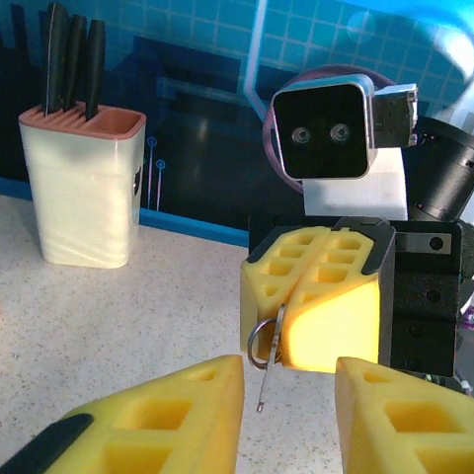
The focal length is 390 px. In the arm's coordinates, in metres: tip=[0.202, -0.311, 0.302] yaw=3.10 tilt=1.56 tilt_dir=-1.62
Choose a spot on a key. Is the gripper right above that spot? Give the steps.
Key: at (273, 354)
Spot straight below the gripper: below the picture
Error right in the picture ~ -0.003 m
Error up in the picture ~ 0.014 m
Picture right, in the arm's axes = (cos(yaw), sin(yaw)) = (cos(3.10), sin(3.10)) = (-0.999, 0.042)
Picture up, in the arm's axes = (-sin(yaw), cos(yaw)) = (-0.042, -0.999)
Move = error right * picture right + error up * picture up = -0.003 * (-0.999, 0.042) + 0.014 * (-0.042, -0.999) = (0.002, -0.014) m
Goal = tip + move = (0.202, -0.311) + (0.002, -0.014) = (0.204, -0.325) m
Distance to move = sqrt(0.002**2 + (-0.014)**2) = 0.014 m
Lined up (within 0.02 m)? 0.014 < 0.02, so yes
